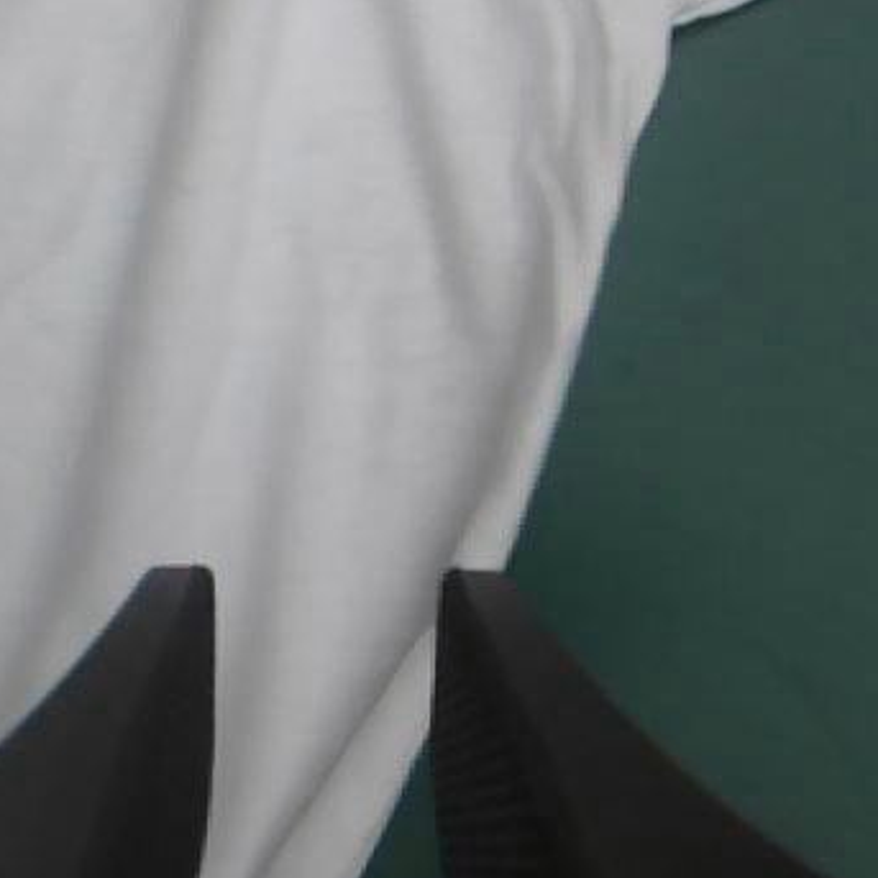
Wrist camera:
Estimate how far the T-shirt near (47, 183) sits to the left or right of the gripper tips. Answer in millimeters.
54 to the left

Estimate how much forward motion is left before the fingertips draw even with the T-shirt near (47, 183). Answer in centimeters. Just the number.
14.4

